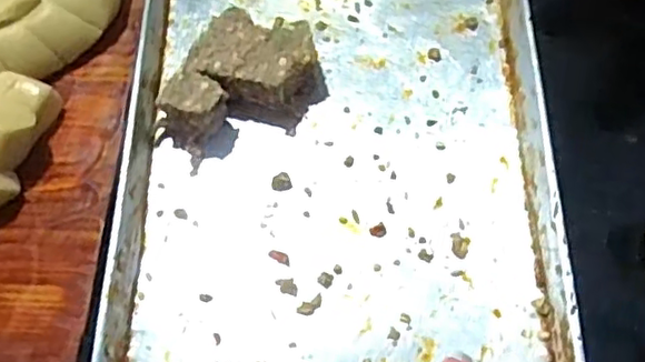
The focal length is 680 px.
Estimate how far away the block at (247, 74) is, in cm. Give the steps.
Edge pixels: (187, 56), (326, 91)
Physical size ≈ 14.9 cm
Size in the image = sqrt((326 - 187)^2 + (91 - 56)^2) = 143 px
Distance from the camera = focal length * physical size / size in the image = 680 * 14.9 / 143 = 70.9 cm
